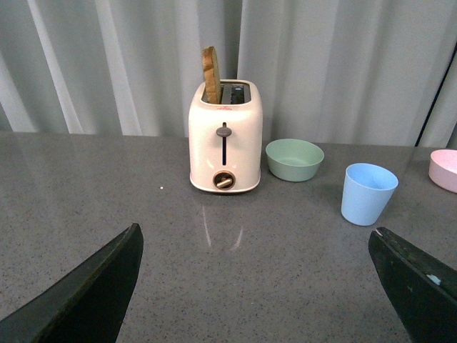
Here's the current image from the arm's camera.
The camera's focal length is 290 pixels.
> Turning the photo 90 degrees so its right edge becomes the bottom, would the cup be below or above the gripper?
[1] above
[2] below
[2] below
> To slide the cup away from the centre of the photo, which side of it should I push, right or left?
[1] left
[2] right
[1] left
